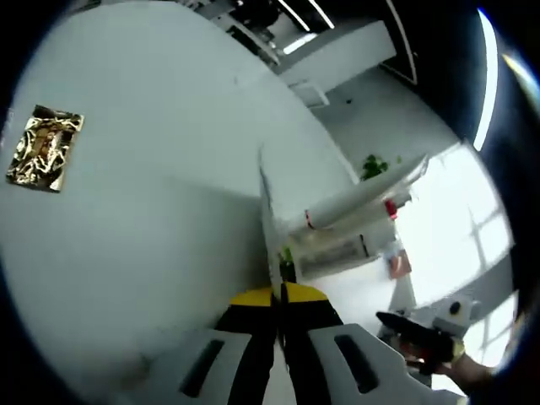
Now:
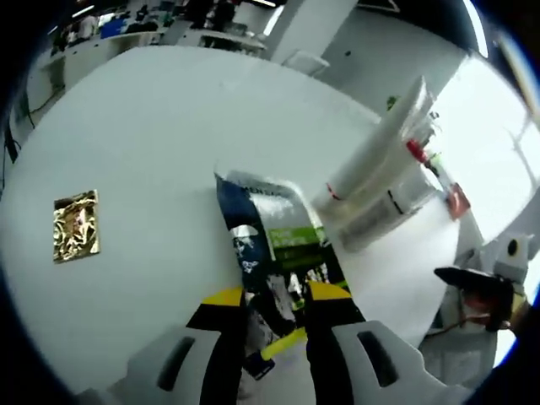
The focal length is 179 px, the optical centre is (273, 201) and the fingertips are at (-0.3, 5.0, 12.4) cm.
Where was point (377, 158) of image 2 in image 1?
[360, 205]
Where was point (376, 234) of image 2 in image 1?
[335, 269]
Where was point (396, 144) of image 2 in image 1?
[378, 199]
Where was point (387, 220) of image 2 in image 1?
[352, 259]
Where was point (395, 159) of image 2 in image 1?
[370, 211]
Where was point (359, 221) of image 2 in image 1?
[328, 252]
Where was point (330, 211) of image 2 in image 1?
[298, 236]
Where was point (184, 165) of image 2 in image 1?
[178, 145]
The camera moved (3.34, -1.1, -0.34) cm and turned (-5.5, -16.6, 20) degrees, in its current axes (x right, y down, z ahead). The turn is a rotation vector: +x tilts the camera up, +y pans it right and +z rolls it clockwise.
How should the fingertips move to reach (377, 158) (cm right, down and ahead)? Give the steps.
In image 1: (360, 205)
Lens distortion: too large to triangulate
Depth ≈ 14.0 cm
Right of the camera ≈ 9.4 cm
Down from the camera ≈ -3.9 cm
From the fingertips = (right, down, depth) − fingertips = (9.4, -3.9, 14.0) − (-0.3, 5.0, 12.4) = (9.7, -8.9, 1.6) cm
Would the fingertips close on that exact spot? no
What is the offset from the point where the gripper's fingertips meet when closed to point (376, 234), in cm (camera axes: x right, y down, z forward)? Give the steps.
In image 1: (335, 269)
Lens distortion: too large to triangulate
Depth ≈ 16.3 cm
Right of the camera ≈ 10.8 cm
Down from the camera ≈ 3.5 cm
From the fingertips = (right, down, depth) − fingertips = (10.8, 3.5, 16.3) − (-0.3, 5.0, 12.4) = (11.1, -1.5, 3.9) cm
Would the fingertips close on that exact spot? no
